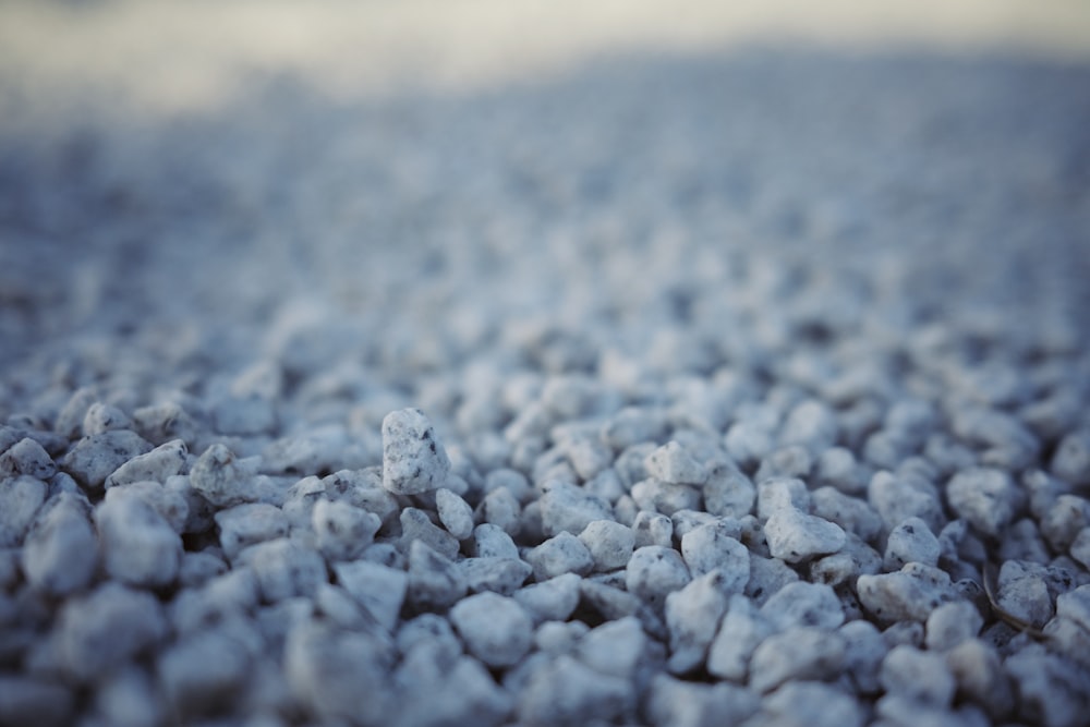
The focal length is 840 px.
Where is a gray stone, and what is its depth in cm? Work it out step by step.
Pixel: (108, 629)
Endpoints: (60, 653), (159, 605)
Apparent size = √((159 − 60)² + (653 − 605)²) = 110 px
Physical size ≈ 1.5 cm
Depth = focal length × physical size / apparent size = 840 × 1.5 / 110 = 11.5 cm
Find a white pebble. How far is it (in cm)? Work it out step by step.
Pixel: (137, 543)
Endpoints: (105, 501), (169, 582)
Apparent size = √((169 − 105)² + (582 − 501)²) = 103 px
Physical size ≈ 1.5 cm
Depth = focal length × physical size / apparent size = 840 × 1.5 / 103 = 12.2 cm
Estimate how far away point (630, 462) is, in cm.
17.1
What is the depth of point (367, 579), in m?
0.130
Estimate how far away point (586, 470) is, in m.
0.170
